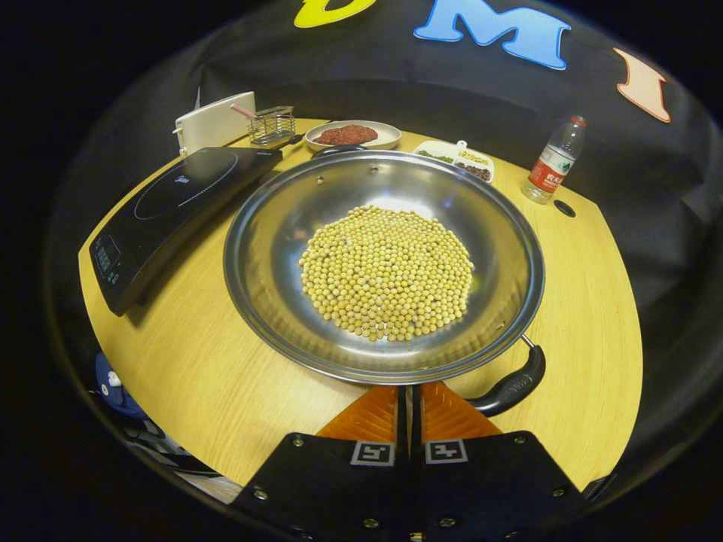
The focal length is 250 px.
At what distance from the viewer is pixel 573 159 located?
246mm

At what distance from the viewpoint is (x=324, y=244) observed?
230 millimetres

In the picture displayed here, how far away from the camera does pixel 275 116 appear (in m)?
0.39

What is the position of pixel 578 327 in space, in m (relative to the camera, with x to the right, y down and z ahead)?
(0.246, 0.074, 0.188)

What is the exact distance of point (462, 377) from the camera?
167mm

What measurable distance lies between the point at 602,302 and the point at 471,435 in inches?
12.59

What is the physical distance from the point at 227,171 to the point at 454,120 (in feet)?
1.64

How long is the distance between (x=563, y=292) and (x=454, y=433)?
0.871 feet

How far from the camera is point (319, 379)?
0.566ft

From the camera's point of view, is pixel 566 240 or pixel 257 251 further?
pixel 566 240

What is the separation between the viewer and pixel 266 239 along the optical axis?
0.653ft

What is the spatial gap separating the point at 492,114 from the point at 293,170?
1.590 ft

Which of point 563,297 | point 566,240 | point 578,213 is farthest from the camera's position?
point 578,213

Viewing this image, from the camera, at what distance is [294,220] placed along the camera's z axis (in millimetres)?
225

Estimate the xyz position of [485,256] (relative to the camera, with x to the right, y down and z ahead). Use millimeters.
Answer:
(115, -16, 204)

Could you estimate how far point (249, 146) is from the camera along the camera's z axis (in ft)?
1.50

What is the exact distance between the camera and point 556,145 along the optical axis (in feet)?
0.82

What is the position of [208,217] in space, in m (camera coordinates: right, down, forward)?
(-0.207, -0.079, 0.267)

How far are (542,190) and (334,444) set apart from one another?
48.0 centimetres

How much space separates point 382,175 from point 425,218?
0.07 meters

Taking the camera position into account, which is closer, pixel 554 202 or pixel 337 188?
pixel 337 188

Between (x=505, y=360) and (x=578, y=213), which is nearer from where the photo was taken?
(x=505, y=360)

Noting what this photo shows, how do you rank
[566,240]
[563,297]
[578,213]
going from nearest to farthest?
1. [563,297]
2. [566,240]
3. [578,213]
